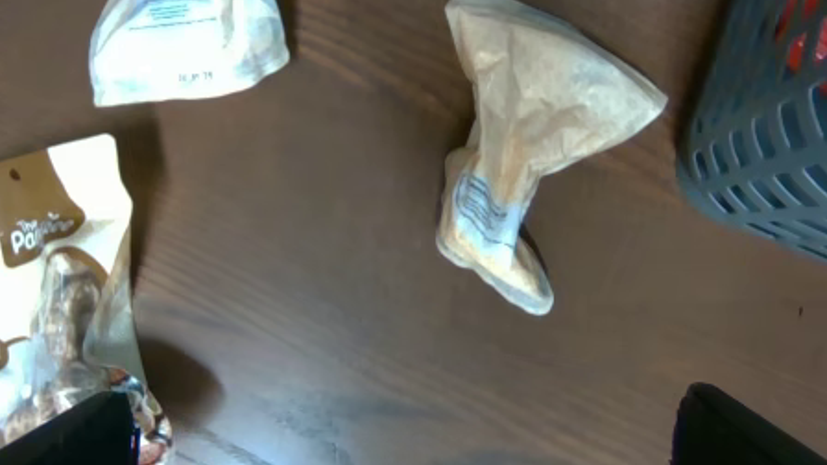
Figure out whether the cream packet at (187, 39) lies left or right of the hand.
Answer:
Left.
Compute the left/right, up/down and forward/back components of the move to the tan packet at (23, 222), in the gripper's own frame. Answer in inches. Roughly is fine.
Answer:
Move 9 inches left, 4 inches down and 10 inches forward.
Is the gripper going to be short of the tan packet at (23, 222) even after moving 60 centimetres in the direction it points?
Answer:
No
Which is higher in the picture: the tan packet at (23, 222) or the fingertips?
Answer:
The tan packet at (23, 222) is higher in the picture.
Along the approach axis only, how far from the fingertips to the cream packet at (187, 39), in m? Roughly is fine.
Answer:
Estimated 0.30 metres.
